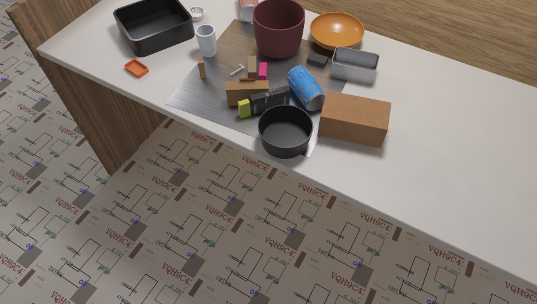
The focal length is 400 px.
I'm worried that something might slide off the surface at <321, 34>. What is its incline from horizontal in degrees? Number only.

22

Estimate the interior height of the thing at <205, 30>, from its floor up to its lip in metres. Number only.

0.075

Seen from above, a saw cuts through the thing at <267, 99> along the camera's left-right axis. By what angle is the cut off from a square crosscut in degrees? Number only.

71

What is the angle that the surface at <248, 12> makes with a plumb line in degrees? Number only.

0

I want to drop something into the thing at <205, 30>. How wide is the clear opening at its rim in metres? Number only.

0.048

